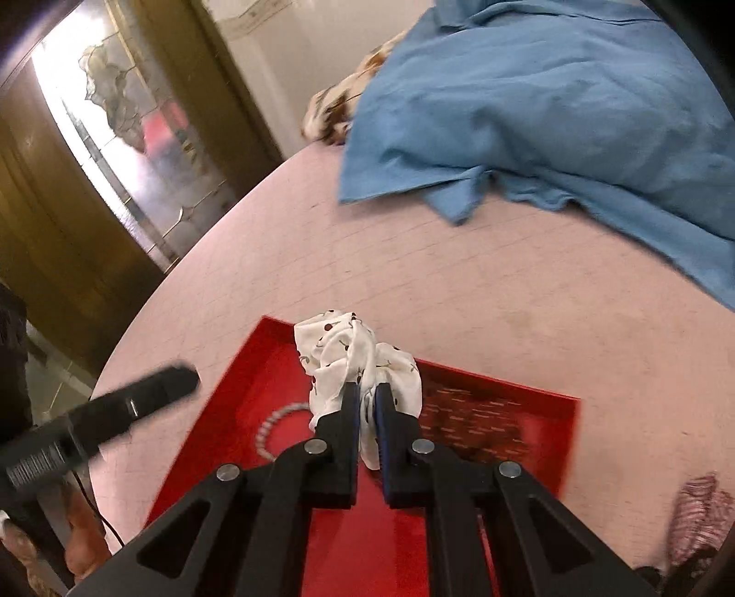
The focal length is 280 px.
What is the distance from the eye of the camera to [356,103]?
14.41 inches

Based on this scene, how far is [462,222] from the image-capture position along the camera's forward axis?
27.9 cm

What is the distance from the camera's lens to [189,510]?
0.046 metres

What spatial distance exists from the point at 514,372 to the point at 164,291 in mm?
524

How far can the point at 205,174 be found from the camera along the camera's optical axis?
71.4cm

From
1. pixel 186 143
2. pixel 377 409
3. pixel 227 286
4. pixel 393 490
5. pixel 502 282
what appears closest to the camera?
pixel 393 490

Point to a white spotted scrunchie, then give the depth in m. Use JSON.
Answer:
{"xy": [353, 363], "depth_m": 0.121}

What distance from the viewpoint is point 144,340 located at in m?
0.340

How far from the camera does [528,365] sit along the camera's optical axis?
17.2 centimetres

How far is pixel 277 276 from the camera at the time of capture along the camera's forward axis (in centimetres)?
31.3

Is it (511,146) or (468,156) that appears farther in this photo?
(468,156)

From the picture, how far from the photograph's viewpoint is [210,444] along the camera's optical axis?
0.184m

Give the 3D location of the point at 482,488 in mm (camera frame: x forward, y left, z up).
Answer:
(63, -33, -48)

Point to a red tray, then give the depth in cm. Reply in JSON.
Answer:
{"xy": [257, 367], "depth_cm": 22.1}

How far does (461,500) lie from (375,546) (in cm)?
11.6

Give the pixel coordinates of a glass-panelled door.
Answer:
(128, 137)

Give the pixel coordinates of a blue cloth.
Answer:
(551, 101)

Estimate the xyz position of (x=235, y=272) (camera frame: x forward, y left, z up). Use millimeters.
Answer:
(350, 172, 61)

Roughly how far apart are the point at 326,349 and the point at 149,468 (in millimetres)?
256

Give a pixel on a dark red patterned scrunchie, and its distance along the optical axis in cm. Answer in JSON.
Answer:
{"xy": [477, 427], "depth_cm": 12.9}

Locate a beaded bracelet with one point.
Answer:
(275, 425)

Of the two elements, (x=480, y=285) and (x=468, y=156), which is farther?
(x=468, y=156)

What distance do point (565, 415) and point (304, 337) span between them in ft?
0.512
